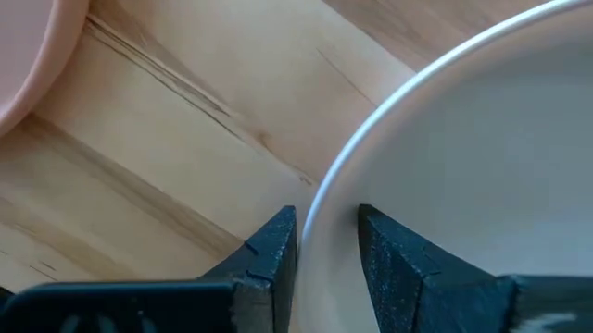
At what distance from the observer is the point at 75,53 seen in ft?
0.332

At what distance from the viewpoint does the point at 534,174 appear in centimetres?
10.2

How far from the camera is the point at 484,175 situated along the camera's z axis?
0.339 feet

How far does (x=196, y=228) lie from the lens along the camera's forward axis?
0.123 m

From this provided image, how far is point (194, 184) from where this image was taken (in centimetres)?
11.6

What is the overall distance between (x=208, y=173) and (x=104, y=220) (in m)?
0.054

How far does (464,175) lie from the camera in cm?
10.4

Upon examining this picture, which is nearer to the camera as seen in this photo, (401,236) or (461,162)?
(401,236)

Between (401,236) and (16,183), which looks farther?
(16,183)

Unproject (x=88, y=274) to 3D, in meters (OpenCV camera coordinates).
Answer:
(-0.099, 0.049, 0.137)

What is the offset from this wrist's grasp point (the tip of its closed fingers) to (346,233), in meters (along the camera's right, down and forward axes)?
(0.007, 0.007, 0.006)

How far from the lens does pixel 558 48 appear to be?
0.088 metres

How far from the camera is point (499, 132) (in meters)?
0.098

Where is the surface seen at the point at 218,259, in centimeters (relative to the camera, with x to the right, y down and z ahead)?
(-3.6, 3.9, 12.8)

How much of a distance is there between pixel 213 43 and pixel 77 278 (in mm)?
126

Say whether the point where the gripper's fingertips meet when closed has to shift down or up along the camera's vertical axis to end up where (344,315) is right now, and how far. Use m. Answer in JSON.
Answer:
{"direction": "down", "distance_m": 0.046}

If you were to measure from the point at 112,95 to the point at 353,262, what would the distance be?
11.0cm

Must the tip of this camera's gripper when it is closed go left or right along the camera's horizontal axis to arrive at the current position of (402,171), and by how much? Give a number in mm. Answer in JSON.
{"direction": "right", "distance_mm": 25}

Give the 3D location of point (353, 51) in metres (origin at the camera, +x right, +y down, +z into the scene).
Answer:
(0.016, -0.037, 0.095)

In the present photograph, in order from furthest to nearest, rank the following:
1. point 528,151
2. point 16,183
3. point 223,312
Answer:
point 16,183, point 528,151, point 223,312

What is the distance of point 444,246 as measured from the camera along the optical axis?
0.374ft

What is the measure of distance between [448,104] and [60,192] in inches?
5.99

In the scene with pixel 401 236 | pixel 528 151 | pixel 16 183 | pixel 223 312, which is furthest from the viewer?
pixel 16 183

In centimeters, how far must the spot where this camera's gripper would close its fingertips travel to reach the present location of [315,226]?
0.8

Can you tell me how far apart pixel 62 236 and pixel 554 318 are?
6.52 inches

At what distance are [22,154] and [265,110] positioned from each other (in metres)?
0.100

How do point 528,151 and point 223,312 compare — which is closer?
point 223,312
